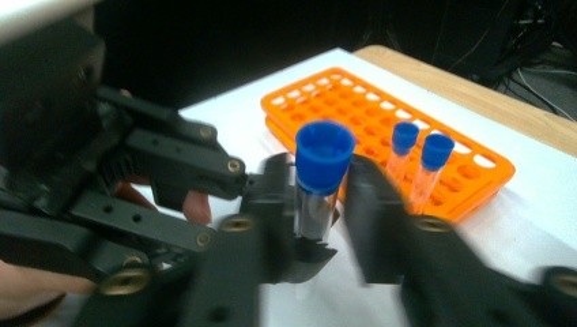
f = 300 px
Prompt: If this photo were flipped top-to-bottom, would the blue-capped tube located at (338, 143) appear to the left or right of the blue cap located at (440, 145)?
Response: left

Prompt: Rotate the picture so its right edge becomes the top. Is the blue-capped tube now below or above the blue cap located at (440, 145)?
Response: below

Prompt: If the blue-capped tube were perfectly sharp in this shot, would any blur on the blue cap located at (440, 145) come from it being behind the focus or in front of the focus?
Response: behind the focus

Prompt: Is it true that the blue-capped tube is closer to the camera than the blue cap located at (440, 145)?
Response: yes

